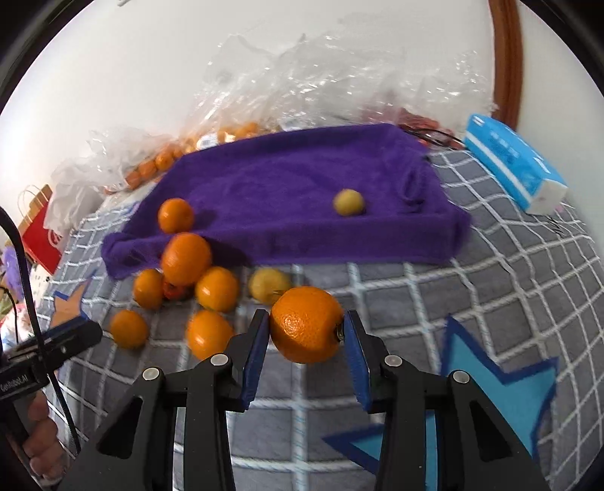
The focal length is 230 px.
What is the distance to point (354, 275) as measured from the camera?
0.167m

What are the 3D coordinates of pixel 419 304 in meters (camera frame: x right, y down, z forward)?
(0.077, 0.032, 0.143)

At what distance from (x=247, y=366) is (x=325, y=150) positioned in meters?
0.290

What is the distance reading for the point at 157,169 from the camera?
0.380 metres

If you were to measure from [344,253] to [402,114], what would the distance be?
0.304 metres

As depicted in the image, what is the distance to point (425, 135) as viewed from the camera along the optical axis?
0.282 meters

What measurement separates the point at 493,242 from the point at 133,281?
1.154ft

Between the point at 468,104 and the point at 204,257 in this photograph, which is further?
the point at 468,104

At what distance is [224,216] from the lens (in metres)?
0.234

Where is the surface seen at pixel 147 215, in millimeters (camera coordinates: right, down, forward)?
(-195, -51, 234)

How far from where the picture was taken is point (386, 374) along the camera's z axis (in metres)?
0.071

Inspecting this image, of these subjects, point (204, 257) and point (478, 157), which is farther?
point (478, 157)

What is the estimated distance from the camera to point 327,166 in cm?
26.7

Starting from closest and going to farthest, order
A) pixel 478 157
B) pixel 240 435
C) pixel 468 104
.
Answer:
pixel 240 435 → pixel 478 157 → pixel 468 104

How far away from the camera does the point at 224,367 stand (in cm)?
7.1

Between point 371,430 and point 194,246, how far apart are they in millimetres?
160

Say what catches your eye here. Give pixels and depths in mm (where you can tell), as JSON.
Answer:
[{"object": "purple towel", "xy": [302, 182], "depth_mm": 254}, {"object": "blue tissue pack", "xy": [513, 166]}, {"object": "red paper bag", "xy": [40, 234]}, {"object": "checked bedspread", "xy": [396, 286], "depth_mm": 155}, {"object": "small yellow-green fruit", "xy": [349, 202], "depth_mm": 193}]

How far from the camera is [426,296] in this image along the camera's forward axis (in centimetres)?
14.6
